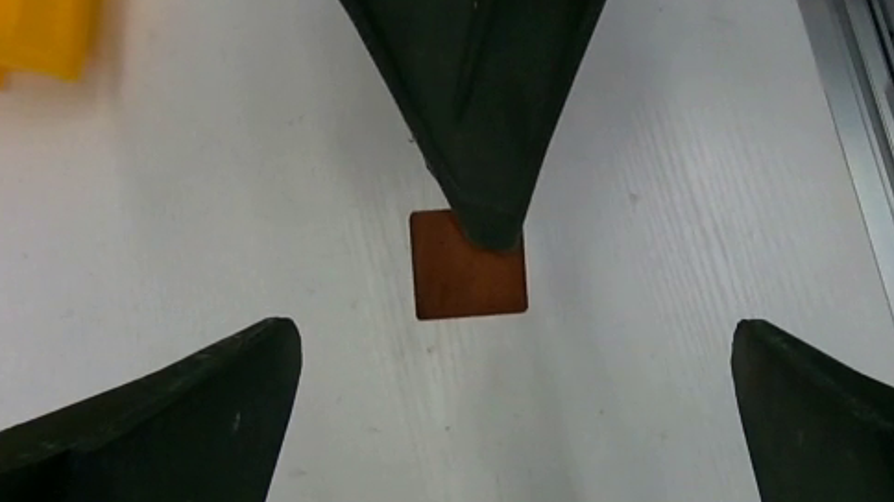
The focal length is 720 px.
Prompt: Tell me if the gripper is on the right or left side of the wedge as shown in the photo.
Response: right

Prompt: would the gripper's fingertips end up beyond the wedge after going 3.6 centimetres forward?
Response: no

